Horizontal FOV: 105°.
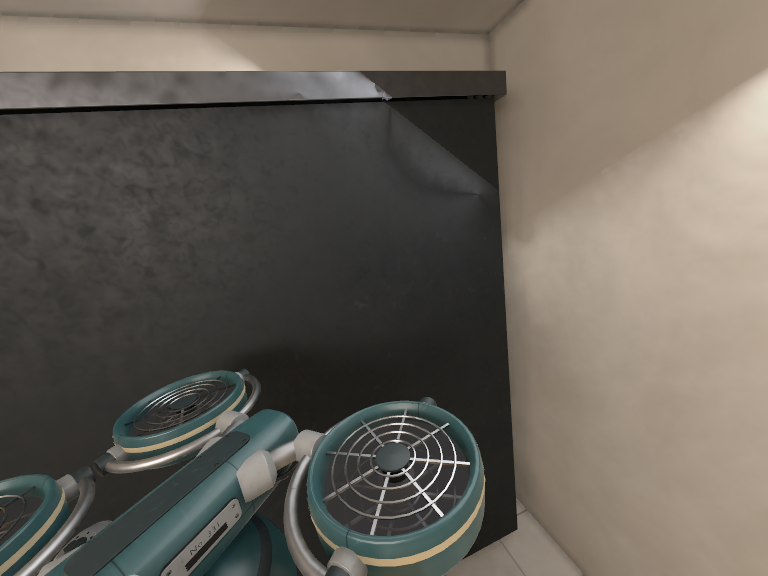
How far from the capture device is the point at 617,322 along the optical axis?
101.3 cm

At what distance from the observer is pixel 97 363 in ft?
2.814

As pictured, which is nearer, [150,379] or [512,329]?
[150,379]

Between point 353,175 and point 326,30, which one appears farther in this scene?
point 326,30

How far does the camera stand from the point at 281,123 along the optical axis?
0.902 metres

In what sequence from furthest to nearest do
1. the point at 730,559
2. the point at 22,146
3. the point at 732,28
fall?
the point at 730,559
the point at 22,146
the point at 732,28

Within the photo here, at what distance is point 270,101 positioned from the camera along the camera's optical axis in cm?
85.8

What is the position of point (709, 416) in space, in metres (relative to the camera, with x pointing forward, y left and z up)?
(0.827, -0.917, -0.362)

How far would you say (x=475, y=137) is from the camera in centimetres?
111.8

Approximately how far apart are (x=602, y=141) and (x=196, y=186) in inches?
49.57

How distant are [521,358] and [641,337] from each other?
0.612m

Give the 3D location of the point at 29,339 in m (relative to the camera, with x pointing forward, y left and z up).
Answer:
(0.799, 0.964, -0.140)

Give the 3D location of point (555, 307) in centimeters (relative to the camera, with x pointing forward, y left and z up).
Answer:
(124.4, -72.7, -8.3)

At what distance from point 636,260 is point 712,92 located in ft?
1.434

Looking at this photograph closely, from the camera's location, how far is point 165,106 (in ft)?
2.593

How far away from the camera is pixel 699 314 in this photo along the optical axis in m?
0.799

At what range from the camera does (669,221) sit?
0.818m

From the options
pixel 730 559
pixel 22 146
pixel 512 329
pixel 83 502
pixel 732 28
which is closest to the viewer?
pixel 83 502

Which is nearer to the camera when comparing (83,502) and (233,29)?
(83,502)

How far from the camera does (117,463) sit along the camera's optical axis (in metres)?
0.506

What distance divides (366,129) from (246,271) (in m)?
0.615

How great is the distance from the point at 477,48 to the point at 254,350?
1.526 metres

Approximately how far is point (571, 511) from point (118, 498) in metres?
1.856
